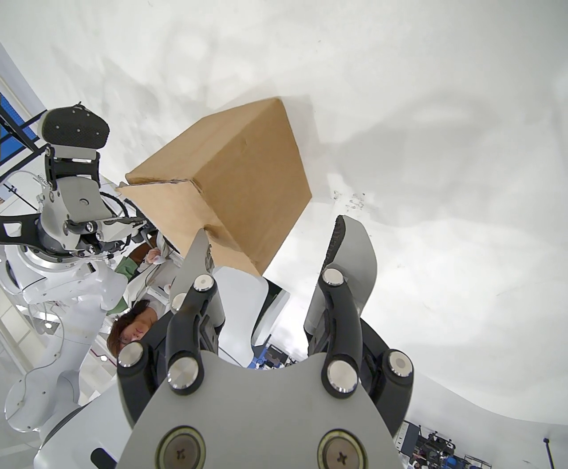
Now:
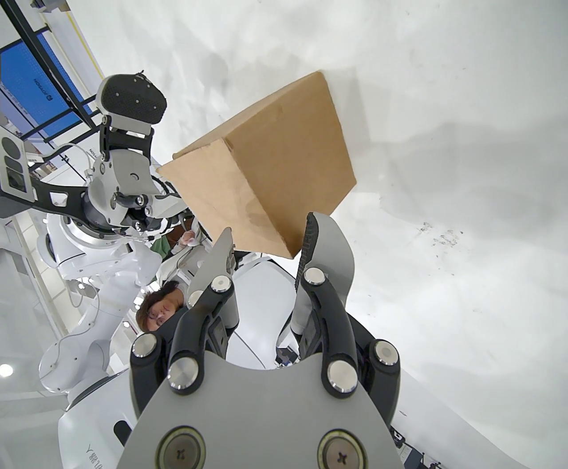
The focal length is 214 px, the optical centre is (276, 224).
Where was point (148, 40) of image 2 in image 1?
[82, 73]
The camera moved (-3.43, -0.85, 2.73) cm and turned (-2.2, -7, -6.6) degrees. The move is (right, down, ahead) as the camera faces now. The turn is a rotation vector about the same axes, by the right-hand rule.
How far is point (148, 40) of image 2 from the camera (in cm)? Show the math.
In image 1: (82, 73)
Lens distortion: too large to triangulate
Depth by eye ≈ 21.3 cm
